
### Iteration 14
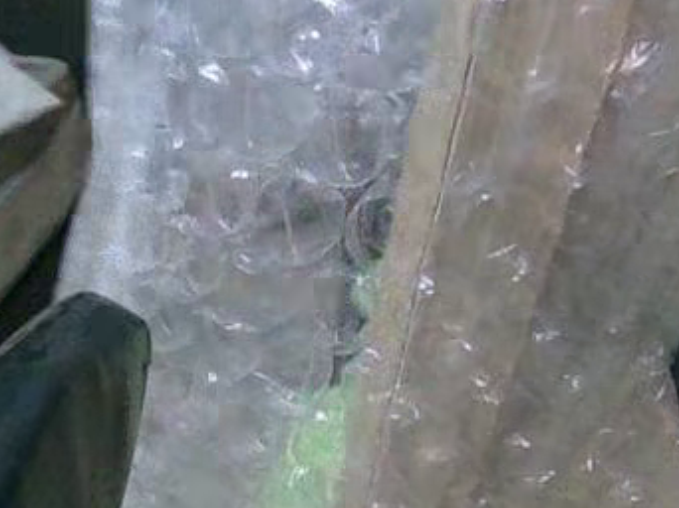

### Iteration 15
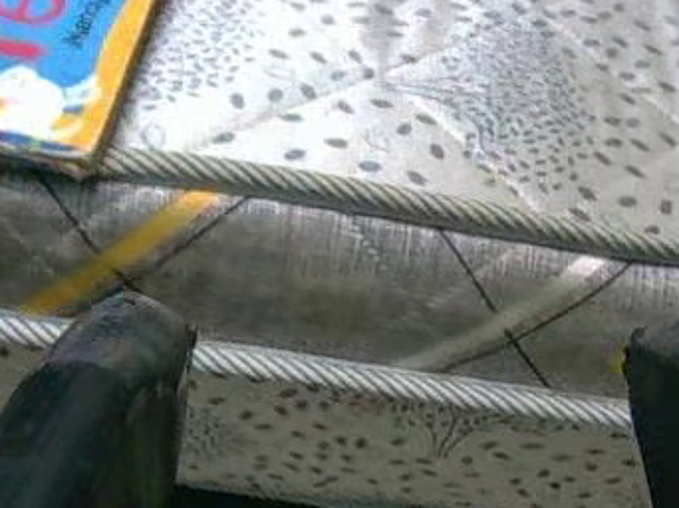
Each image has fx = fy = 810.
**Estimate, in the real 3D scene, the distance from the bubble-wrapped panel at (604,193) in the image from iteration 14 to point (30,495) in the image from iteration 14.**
Approx. 2.7 in

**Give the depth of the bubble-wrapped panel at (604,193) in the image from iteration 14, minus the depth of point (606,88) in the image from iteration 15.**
-10.5 in

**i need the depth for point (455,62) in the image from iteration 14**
Approx. 3.4 in

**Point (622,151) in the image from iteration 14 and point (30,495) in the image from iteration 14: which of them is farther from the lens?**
Point (622,151) in the image from iteration 14

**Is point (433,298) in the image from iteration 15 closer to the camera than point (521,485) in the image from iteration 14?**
No

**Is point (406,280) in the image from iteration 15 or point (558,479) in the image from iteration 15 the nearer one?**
Point (406,280) in the image from iteration 15

